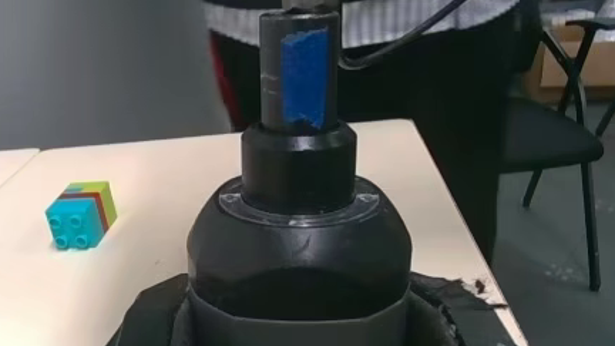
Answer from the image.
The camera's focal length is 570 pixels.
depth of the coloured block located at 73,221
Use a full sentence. Looking through the camera, the coloured block located at 73,221 is about 0.396 m away.
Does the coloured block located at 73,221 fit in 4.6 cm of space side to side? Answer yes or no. Yes
